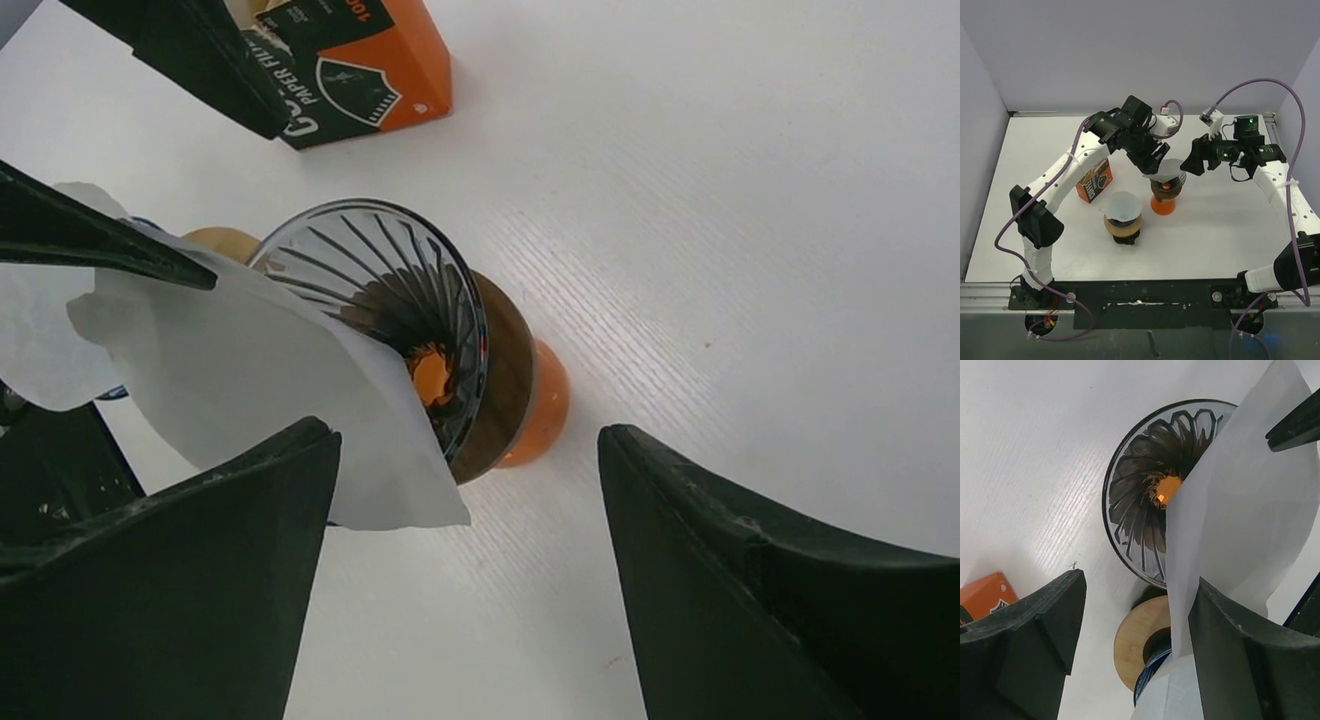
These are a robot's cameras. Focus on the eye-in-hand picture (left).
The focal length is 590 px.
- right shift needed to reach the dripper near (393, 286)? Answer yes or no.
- no
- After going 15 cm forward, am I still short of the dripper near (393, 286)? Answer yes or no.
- no
